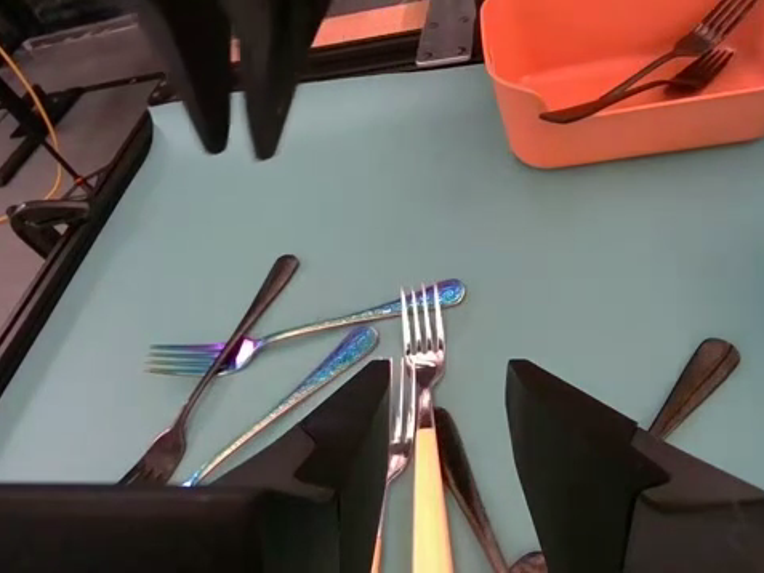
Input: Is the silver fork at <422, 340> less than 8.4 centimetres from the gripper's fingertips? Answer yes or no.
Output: no
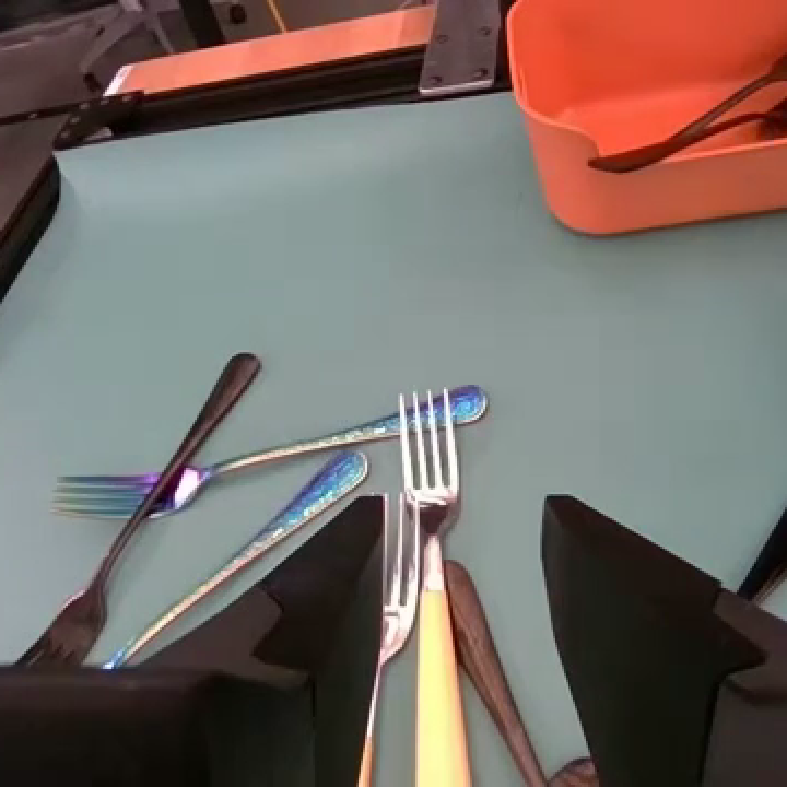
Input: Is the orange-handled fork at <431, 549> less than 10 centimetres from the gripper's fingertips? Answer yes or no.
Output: no
